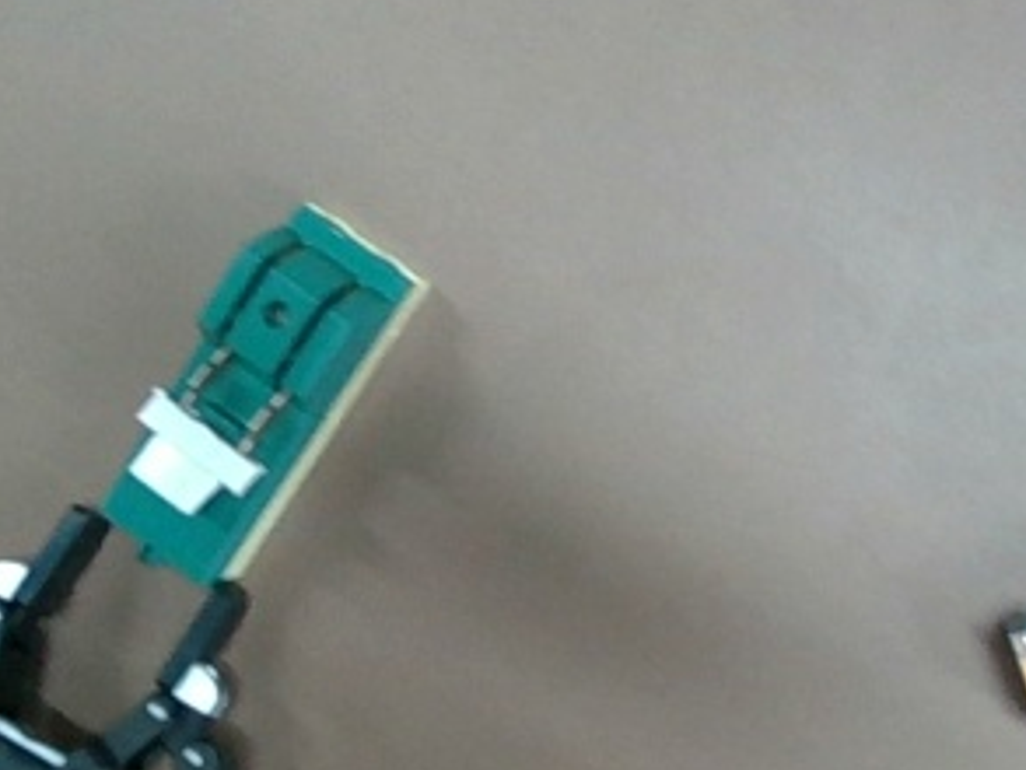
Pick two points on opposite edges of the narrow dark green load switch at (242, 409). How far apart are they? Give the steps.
Physical size ≈ 12.3 cm
Edge pixels: (145, 558), (357, 236)
Size in pixels = √((357 − 145)² + (558 − 236)²) = 386 px
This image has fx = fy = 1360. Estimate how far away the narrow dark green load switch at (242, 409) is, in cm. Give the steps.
Distance from the camera = focal length × physical size ÷ size in pixels = 1360 × 12.3 ÷ 386 = 43.3 cm
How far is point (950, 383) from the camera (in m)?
0.426
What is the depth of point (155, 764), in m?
0.455
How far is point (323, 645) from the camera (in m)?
0.457
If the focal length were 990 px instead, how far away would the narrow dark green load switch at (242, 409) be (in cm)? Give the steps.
Distance from the camera = focal length × physical size ÷ size in pixels = 990 × 12.3 ÷ 386 = 31.5 cm
